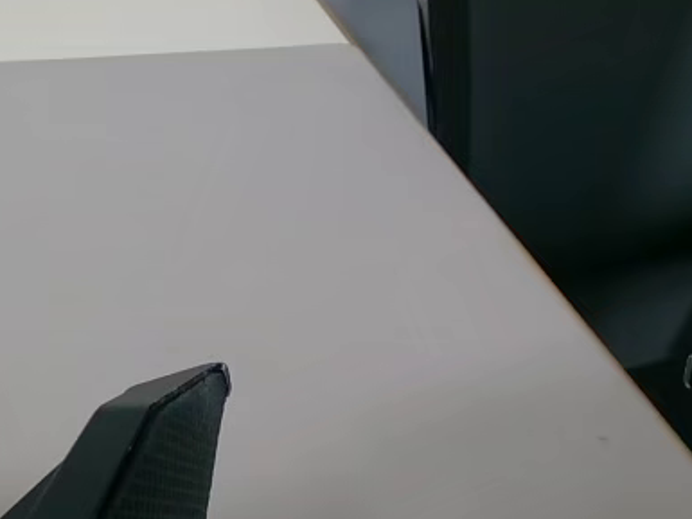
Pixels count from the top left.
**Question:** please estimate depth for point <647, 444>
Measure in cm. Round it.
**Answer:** About 20 centimeters.

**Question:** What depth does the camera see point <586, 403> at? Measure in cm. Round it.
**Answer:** Point <586, 403> sits about 21 centimeters away.

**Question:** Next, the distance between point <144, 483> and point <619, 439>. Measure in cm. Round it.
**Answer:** It comes to 17 centimeters.

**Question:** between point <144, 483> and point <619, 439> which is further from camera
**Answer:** Point <619, 439> lies farther out.

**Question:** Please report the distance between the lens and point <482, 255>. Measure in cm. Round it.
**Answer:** It's roughly 28 centimeters from the lens.

